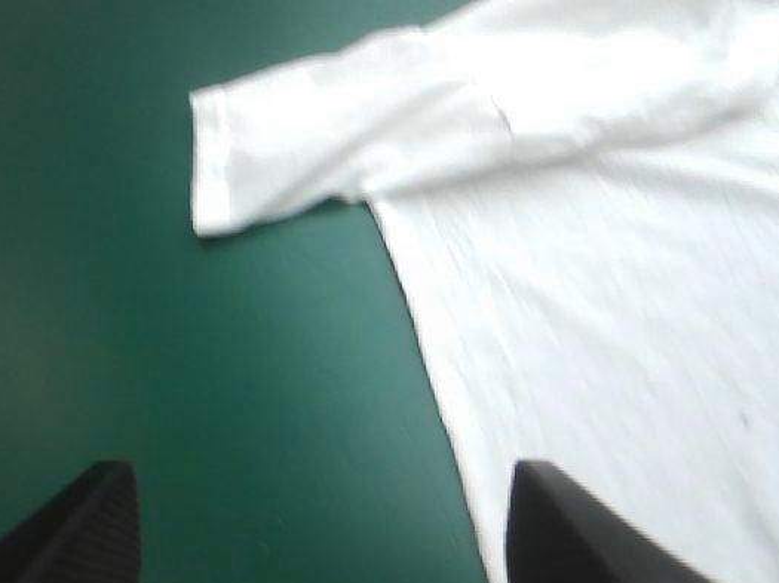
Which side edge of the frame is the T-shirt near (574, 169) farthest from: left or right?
left
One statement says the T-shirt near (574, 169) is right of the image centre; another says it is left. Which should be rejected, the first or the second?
the second
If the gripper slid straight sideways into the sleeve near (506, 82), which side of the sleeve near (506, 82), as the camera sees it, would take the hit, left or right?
left
